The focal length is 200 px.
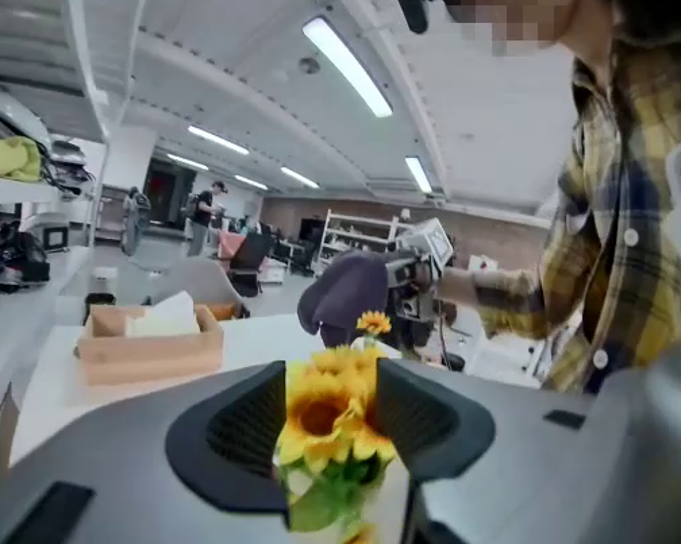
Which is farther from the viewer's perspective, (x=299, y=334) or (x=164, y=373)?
(x=299, y=334)

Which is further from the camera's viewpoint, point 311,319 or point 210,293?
point 210,293

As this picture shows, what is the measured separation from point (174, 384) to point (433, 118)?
3175mm

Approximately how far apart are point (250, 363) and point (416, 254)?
38.1cm

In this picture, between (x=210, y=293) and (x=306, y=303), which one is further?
(x=210, y=293)

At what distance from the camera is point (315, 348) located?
52.6 centimetres

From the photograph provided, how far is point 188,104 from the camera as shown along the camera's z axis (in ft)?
7.74

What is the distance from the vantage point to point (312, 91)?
205.9 cm

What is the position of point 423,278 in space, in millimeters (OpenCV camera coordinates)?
(132, 11, 314)

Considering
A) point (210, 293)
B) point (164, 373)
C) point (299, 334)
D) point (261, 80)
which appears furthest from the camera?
point (261, 80)

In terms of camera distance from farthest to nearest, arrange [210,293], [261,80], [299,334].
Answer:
[261,80]
[210,293]
[299,334]

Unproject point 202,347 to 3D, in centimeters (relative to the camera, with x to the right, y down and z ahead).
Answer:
(-22.7, 12.9, 28.7)

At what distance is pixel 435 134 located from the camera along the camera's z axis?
2.41 metres

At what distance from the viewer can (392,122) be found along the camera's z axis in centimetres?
241.8

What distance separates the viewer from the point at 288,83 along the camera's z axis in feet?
6.35

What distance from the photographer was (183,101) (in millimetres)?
2269

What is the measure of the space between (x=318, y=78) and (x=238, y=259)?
2.32 metres

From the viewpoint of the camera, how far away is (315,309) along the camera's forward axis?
288mm

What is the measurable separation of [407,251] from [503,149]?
3.27 meters

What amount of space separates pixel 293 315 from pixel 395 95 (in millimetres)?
2630

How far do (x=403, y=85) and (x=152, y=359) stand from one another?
8.146 feet

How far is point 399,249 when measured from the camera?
1.157 feet

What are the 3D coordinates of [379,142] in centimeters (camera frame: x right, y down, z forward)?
(67.3, -217.3, 304.6)
